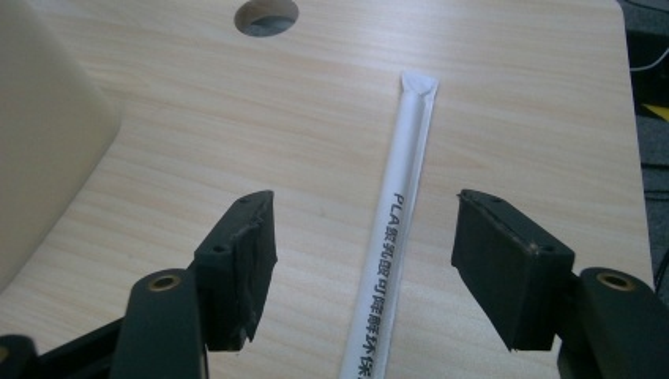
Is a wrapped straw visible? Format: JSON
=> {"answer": true}
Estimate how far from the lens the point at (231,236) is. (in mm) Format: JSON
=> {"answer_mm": 76}
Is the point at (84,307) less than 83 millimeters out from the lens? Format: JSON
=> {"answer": false}
